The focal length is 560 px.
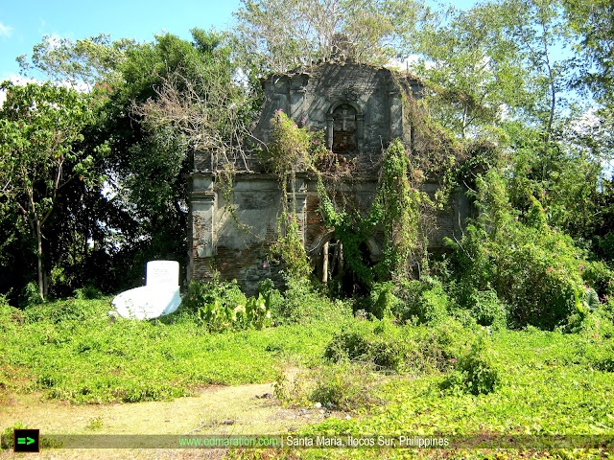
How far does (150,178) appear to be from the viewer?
59.9ft

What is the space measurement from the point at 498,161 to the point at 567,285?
4163 mm

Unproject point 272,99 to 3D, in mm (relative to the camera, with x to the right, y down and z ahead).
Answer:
(-907, -3487, 14930)

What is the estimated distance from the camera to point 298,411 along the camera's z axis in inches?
244

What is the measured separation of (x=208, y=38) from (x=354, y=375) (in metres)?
15.0

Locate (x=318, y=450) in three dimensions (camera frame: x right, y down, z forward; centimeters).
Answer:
(10, 191, 484)

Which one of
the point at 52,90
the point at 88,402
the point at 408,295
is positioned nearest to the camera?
the point at 88,402

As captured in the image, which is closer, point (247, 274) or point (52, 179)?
point (247, 274)

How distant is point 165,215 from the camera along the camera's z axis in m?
19.0

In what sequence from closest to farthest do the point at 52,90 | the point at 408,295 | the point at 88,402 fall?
the point at 88,402, the point at 408,295, the point at 52,90

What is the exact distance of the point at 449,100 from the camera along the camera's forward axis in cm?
1598

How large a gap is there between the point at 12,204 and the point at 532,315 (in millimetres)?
14071

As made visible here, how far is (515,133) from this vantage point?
16.9 meters

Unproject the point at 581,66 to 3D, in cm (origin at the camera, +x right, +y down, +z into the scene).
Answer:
(912, -543, 1861)

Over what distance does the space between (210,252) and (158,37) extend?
8.24 meters

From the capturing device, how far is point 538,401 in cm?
604

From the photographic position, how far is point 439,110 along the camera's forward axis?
637 inches

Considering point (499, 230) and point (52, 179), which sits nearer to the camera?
point (499, 230)

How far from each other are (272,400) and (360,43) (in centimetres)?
1471

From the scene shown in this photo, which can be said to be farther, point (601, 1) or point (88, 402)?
point (601, 1)

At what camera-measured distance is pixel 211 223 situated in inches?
559

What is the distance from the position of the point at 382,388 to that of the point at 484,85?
45.6 feet

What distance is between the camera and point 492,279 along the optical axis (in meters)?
13.1
